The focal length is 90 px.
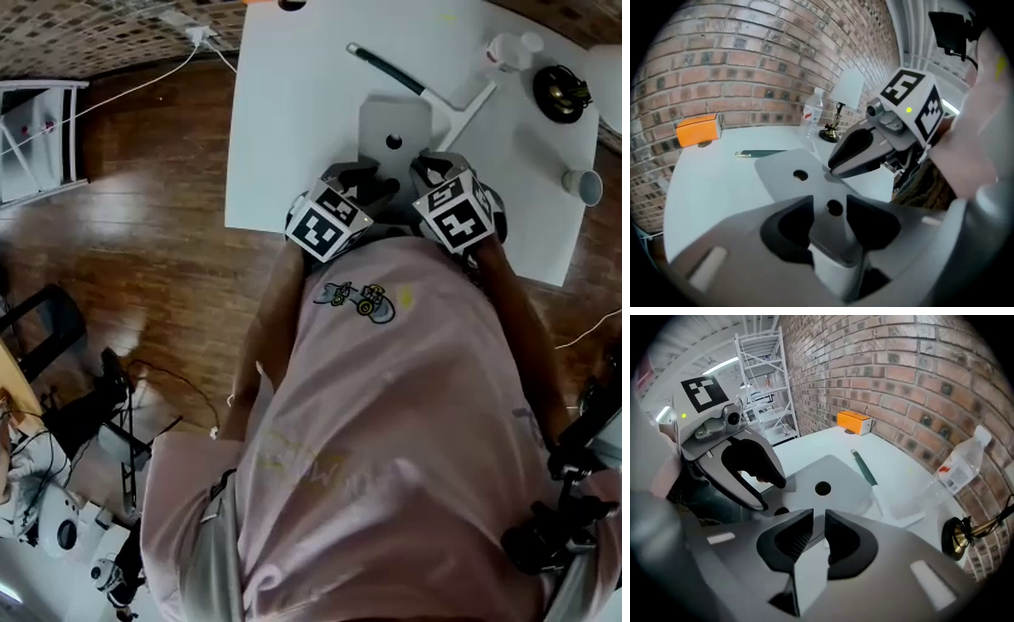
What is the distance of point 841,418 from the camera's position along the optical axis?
1.402 feet

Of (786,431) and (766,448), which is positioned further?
(786,431)

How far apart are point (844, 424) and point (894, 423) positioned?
0.23 metres

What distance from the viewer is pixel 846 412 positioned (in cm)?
41.9

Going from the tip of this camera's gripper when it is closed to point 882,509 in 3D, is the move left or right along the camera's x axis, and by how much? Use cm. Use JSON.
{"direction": "right", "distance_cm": 13.7}

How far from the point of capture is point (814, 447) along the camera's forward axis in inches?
13.93

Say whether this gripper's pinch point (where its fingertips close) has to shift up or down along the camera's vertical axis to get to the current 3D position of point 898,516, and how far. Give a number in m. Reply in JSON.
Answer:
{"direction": "down", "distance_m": 0.066}

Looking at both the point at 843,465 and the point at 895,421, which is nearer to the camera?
the point at 843,465

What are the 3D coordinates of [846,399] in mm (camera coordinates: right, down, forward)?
(143, -393, 449)

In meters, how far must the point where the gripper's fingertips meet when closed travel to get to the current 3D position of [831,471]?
0.08

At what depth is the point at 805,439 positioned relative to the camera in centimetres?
39.4

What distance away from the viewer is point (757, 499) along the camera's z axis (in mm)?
93

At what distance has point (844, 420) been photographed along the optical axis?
0.42 meters

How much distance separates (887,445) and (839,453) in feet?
0.76

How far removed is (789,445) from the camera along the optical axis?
0.37m

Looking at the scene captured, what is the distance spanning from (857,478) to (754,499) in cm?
16.1

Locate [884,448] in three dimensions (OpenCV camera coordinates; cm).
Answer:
(26.0, -7.6, 32.7)

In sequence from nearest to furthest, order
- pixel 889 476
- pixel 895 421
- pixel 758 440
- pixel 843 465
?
pixel 758 440 < pixel 843 465 < pixel 889 476 < pixel 895 421

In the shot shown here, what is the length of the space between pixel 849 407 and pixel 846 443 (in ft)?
0.90

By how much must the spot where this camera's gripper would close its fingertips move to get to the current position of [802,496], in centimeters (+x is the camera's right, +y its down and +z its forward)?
(-2.5, -0.4, 3.8)

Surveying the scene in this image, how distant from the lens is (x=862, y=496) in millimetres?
136

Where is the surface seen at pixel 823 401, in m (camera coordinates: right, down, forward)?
(0.009, -0.526, 0.636)

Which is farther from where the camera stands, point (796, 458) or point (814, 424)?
point (814, 424)

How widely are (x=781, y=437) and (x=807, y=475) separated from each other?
167.1 centimetres

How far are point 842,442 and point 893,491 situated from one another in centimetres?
26.2

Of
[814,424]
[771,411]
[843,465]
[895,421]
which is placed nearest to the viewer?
[843,465]

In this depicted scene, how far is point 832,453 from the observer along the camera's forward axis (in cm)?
32.5
